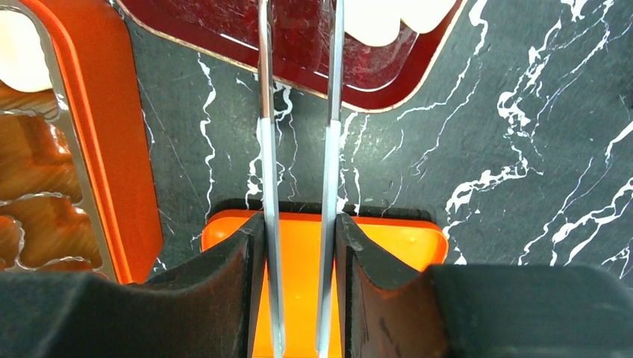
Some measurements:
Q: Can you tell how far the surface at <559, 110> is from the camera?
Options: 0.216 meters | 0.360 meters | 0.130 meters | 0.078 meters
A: 0.216 meters
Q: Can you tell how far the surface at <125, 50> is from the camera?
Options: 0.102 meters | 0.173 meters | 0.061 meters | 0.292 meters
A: 0.173 meters
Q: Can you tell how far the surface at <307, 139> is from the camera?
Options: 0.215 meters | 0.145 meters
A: 0.215 meters
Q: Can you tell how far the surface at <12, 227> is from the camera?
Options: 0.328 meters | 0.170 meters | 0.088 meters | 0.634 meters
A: 0.170 meters
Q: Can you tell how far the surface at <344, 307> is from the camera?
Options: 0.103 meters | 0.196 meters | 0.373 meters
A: 0.103 meters
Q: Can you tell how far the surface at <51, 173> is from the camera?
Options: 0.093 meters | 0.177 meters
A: 0.177 meters
